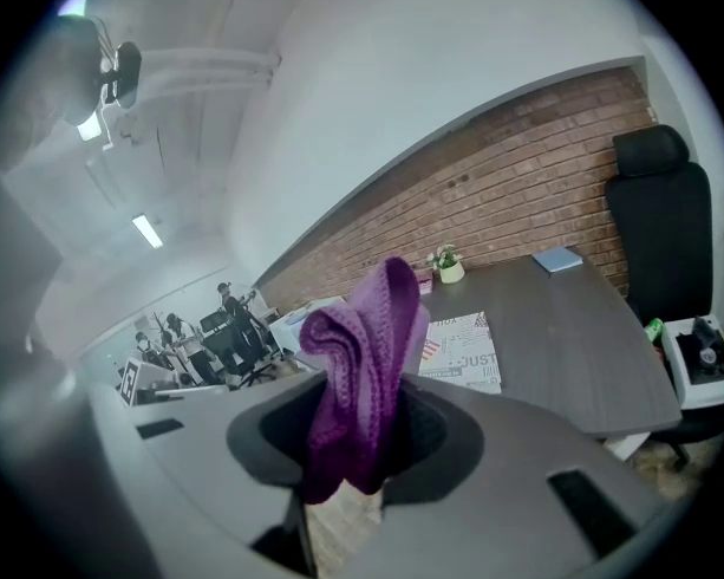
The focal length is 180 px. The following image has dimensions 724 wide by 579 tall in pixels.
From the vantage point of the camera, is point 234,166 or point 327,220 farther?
point 234,166

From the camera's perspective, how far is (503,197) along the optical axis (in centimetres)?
63.8

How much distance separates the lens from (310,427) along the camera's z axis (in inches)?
3.20

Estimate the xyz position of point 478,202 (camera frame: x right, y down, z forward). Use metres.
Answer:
(0.563, -0.411, 0.719)

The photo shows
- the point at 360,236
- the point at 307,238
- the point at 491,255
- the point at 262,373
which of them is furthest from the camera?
the point at 262,373

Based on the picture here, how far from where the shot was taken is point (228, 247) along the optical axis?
11.366 ft

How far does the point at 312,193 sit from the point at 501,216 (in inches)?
47.04

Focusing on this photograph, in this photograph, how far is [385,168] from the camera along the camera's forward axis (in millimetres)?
823

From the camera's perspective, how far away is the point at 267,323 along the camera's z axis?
318.5cm

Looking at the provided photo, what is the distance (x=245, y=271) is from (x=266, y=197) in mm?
2477

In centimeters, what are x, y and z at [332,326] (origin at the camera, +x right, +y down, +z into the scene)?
(-1.5, 1.9, 8.7)

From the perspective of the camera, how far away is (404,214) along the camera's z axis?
992mm

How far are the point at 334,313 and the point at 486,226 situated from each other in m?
0.959

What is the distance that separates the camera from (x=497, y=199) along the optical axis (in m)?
0.657

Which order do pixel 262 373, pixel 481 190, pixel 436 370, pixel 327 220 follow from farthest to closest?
pixel 262 373 → pixel 327 220 → pixel 481 190 → pixel 436 370

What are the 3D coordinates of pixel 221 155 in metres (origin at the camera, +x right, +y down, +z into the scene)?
(-1.862, -1.788, 1.628)

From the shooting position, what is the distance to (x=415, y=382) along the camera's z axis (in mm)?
84

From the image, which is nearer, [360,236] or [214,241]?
[360,236]

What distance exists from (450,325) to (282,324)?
152.3 centimetres

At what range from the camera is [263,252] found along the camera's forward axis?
7.435 ft

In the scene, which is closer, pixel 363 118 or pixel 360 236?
pixel 363 118

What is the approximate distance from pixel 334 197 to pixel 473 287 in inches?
37.94

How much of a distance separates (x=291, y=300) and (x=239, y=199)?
1.768 meters
